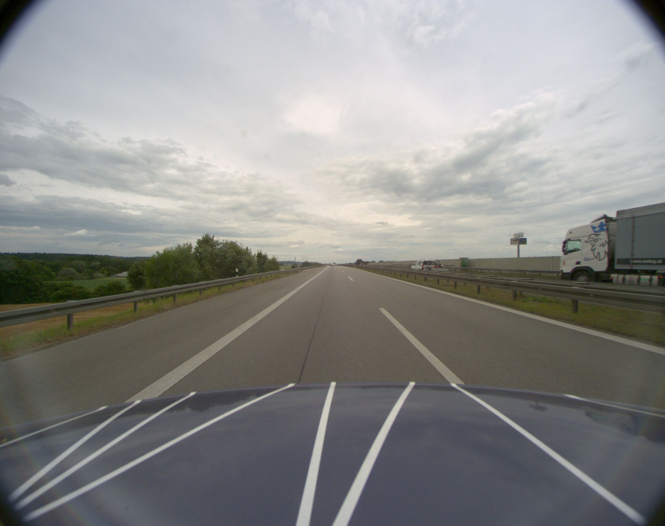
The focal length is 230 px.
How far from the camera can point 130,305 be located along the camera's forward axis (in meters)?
7.38

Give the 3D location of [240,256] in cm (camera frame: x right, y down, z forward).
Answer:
(-953, -93, 2391)

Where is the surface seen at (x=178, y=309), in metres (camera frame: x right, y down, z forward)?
(-5.96, 1.67, 8.97)

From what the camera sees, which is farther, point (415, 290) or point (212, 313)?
point (415, 290)

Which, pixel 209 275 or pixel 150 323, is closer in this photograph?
pixel 150 323

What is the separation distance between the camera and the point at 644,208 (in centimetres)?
1006

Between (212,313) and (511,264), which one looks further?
(511,264)

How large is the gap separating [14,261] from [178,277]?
79210 millimetres

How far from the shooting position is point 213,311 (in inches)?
339

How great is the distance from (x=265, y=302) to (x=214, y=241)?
19924 mm

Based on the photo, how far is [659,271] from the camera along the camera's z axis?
9.88 metres

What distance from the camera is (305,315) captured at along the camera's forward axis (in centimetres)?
750

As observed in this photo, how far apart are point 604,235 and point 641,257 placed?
1960 mm

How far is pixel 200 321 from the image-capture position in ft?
23.1

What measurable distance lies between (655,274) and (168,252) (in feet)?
105

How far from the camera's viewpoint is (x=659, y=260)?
981 centimetres

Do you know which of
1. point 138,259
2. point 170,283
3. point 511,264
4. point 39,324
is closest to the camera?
point 39,324

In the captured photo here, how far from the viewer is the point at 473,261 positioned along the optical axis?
131 ft

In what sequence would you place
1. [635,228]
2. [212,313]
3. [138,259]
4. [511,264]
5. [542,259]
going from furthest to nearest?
1. [138,259]
2. [511,264]
3. [542,259]
4. [635,228]
5. [212,313]

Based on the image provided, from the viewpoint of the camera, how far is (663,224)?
1025 cm

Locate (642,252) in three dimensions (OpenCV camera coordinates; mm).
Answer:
(13716, -578, 10388)

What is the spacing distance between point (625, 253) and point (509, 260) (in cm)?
2229

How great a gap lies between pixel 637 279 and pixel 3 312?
92.1 m
